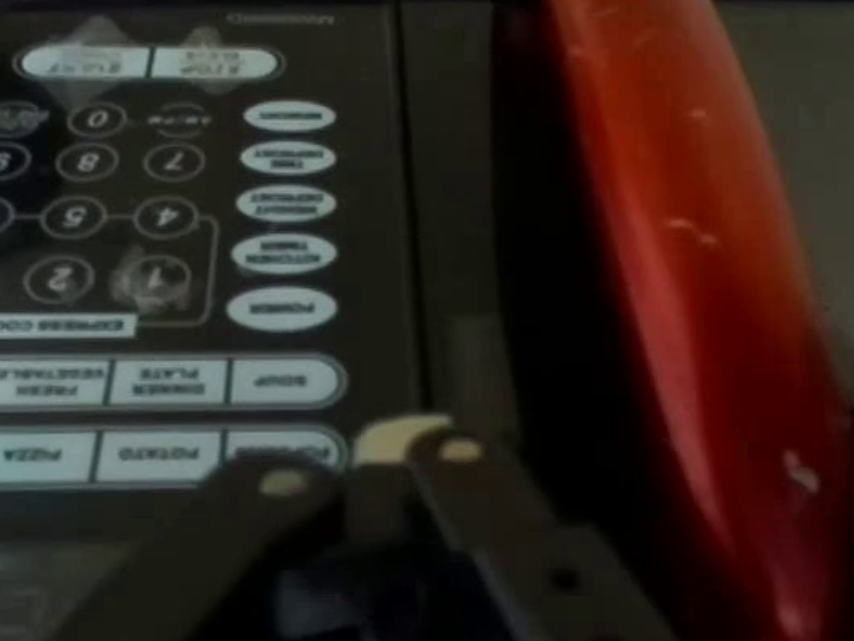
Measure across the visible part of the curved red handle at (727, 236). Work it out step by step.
Physical size: about 2.4 cm
Endpoints: (609, 270), (792, 218)
Size in the image = sqrt((792 - 609)^2 + (270 - 218)^2) = 190 px
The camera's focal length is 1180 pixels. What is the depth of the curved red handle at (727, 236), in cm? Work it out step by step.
Depth = focal length * physical size / size in the image = 1180 * 2.4 / 190 = 14.9 cm
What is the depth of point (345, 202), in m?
0.210
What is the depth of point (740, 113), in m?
0.158
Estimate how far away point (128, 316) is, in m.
0.191
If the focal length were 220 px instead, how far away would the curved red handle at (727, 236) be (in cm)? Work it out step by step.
Depth = focal length * physical size / size in the image = 220 * 2.4 / 190 = 2.8 cm
